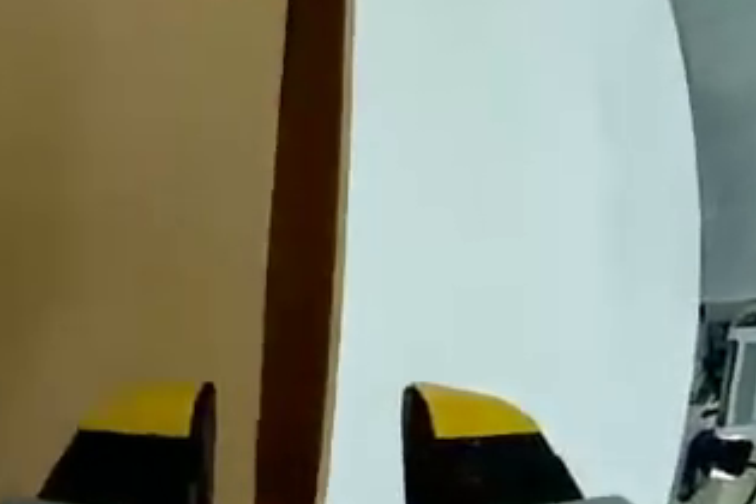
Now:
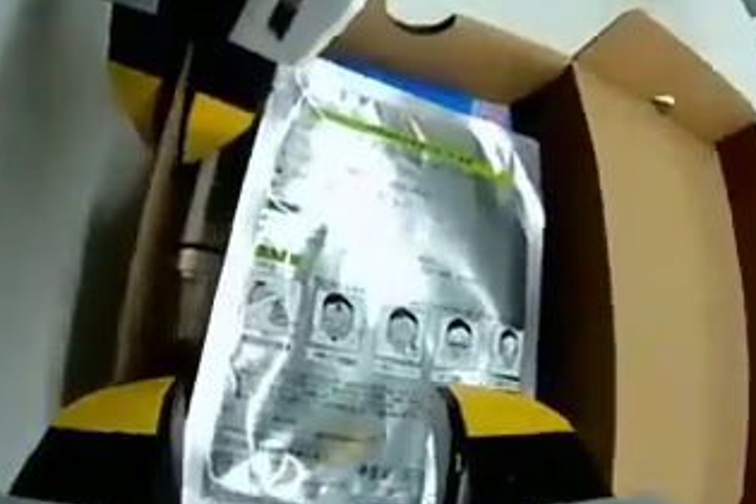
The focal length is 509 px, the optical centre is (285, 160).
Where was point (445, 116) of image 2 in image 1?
out of view
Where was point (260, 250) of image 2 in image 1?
out of view
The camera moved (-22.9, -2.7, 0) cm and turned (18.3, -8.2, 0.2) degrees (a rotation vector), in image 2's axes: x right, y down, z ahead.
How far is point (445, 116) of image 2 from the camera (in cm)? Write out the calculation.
Same point in image 1: out of view, so can't triangulate
Depth by eye ≈ 19.4 cm
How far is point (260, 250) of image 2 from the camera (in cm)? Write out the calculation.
Same point in image 1: out of view, so can't triangulate
Depth by eye ≈ 15.1 cm
